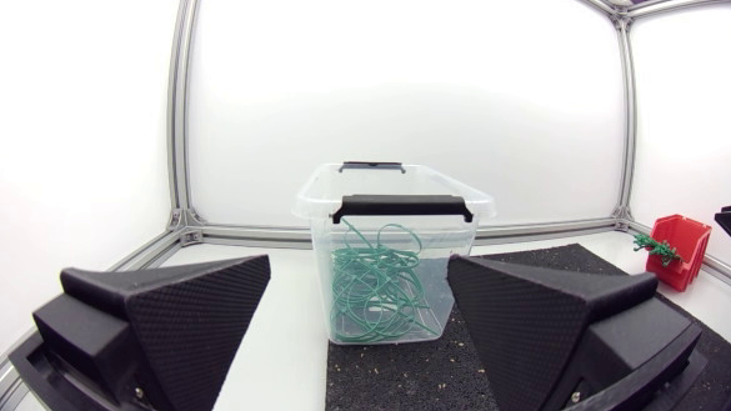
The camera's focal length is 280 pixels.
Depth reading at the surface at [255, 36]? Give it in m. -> Depth: 0.517 m.
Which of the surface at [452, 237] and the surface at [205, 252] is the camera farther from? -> The surface at [205, 252], it's more distant.
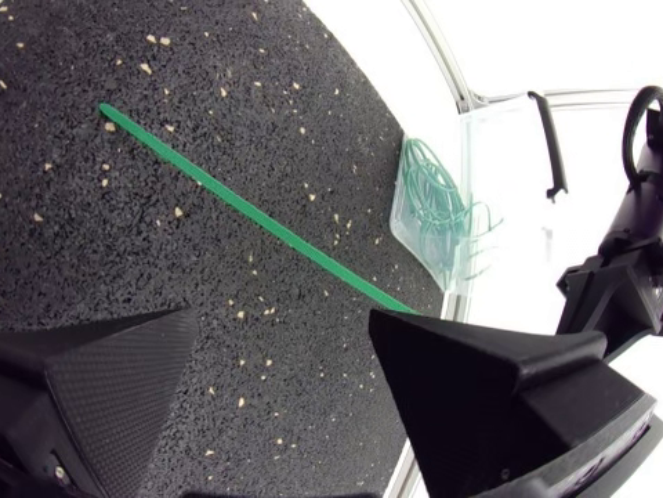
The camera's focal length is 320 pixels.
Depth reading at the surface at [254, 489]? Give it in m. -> Depth: 0.185 m.
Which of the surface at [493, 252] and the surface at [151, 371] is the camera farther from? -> The surface at [493, 252], it's more distant.
